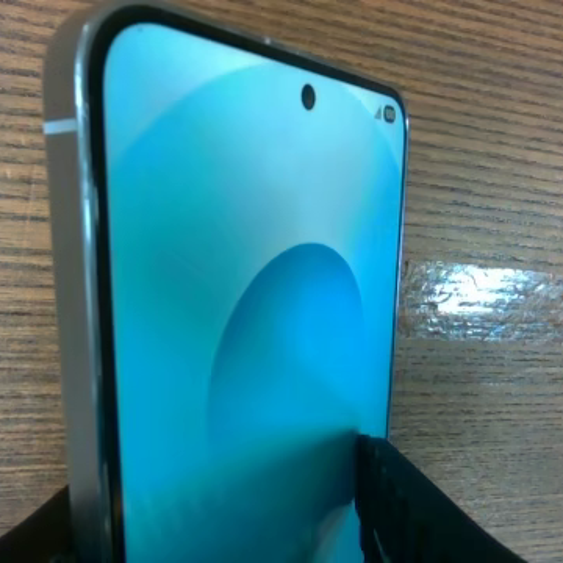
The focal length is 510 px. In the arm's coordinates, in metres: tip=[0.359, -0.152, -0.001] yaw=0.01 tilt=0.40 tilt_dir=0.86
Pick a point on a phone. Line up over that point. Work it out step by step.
Phone: at (227, 143)
Going straight down, the gripper lands at: (256, 462)
Error right in the image ≈ -0.008 m
Error up in the image ≈ 0.056 m
Image right, in the arm's axes = (cos(yaw), sin(yaw)) = (cos(0.01), sin(0.01)) = (1.000, 0.010)
Image up, in the arm's axes = (-sin(yaw), cos(yaw)) = (-0.010, 1.000)
Move = error right × image right + error up × image up = -0.008 × (1.000, 0.010) + 0.056 × (-0.010, 1.000) = (-0.009, 0.056) m
Goal = tip + move = (0.359, -0.152) + (-0.009, 0.056) = (0.350, -0.096) m
Length of the move = √((-0.009)² + 0.056²) = 0.057 m
Lined up already (within 0.02 m)? 0.057 ≥ 0.02, so no
